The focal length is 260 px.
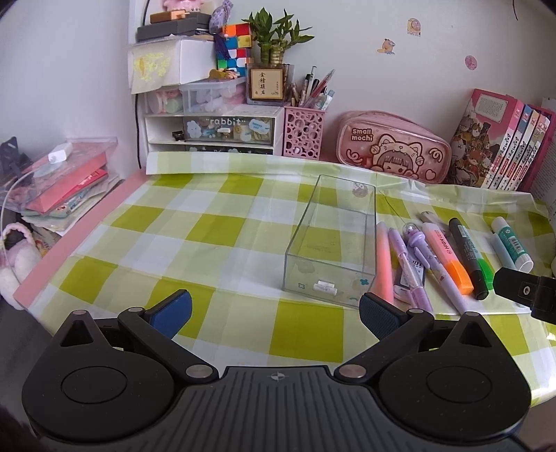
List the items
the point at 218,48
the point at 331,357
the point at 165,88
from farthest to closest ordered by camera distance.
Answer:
the point at 218,48 > the point at 165,88 > the point at 331,357

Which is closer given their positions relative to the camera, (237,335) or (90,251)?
(237,335)

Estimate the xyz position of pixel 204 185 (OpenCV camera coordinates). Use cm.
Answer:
(-10.7, -7.2, 36.8)

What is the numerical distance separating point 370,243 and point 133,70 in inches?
15.83

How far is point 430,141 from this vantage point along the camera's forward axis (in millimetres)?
378

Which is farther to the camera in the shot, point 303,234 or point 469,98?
point 469,98

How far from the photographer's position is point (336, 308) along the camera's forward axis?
0.21 metres

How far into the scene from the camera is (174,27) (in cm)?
26.1

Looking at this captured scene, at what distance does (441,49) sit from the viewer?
33.1cm

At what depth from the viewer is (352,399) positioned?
4.9 cm

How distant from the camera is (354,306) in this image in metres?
0.21

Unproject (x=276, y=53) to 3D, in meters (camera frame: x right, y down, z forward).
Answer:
(-0.002, -0.307, 0.364)

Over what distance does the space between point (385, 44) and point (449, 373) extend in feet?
1.71

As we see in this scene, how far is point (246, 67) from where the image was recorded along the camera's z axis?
1.225 feet

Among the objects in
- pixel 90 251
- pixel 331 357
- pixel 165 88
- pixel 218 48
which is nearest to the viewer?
pixel 331 357

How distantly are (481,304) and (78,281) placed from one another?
420 mm

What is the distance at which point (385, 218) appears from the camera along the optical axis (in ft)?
1.07

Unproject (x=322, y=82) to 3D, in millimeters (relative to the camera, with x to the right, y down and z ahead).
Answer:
(76, -256, 383)

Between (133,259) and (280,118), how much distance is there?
30.4 centimetres

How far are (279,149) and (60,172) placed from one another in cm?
46.2

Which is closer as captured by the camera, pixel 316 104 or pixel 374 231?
pixel 374 231

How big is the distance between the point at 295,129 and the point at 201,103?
0.17 m

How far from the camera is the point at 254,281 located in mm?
229
